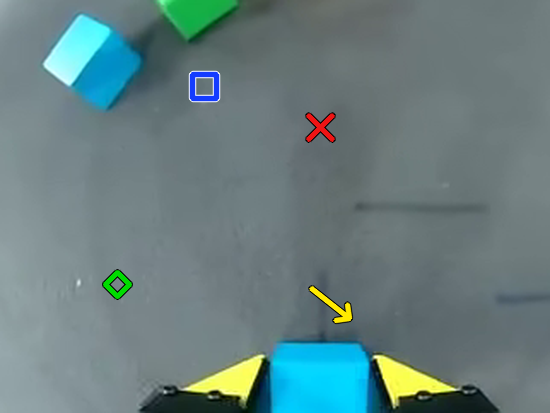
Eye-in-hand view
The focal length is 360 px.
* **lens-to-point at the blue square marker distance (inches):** 5.9
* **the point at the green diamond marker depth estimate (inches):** 5.6
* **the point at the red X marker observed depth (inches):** 5.4
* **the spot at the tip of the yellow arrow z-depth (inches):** 5.0
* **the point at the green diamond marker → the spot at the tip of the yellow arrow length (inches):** 3.9
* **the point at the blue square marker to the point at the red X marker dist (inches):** 2.1
